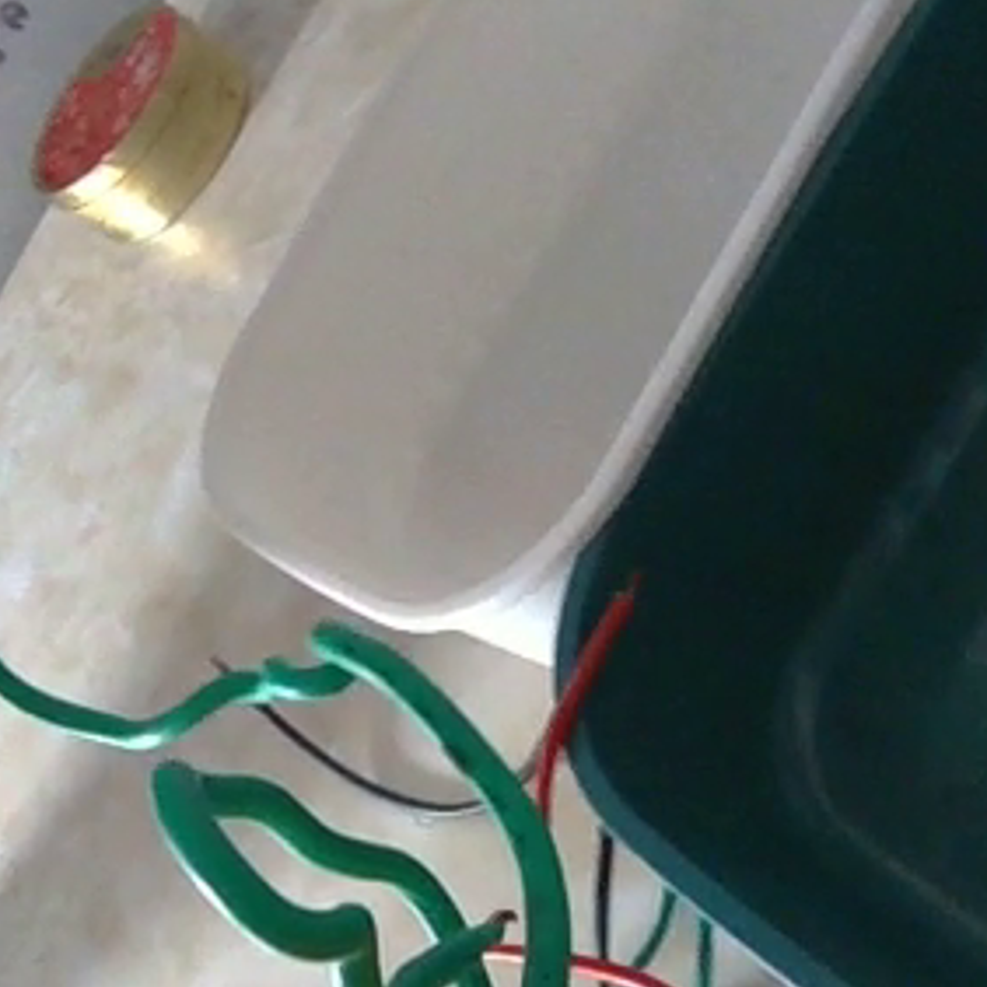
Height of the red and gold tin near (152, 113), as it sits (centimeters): 4.0
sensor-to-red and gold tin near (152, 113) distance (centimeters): 55.8
